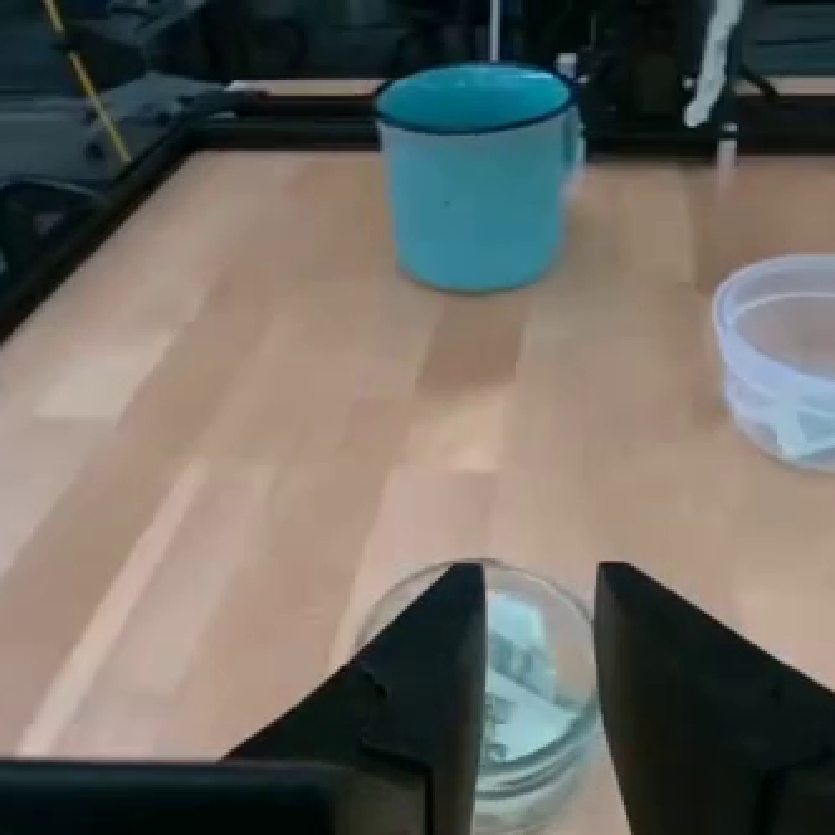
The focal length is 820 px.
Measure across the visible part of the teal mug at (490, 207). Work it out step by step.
Physical span ≈ 13.3 cm
Endpoints: (469, 62), (502, 286)
Apparent span = √((502 - 469)² + (286 - 62)²) = 226 px
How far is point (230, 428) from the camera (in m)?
0.386
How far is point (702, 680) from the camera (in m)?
0.071
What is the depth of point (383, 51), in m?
3.279
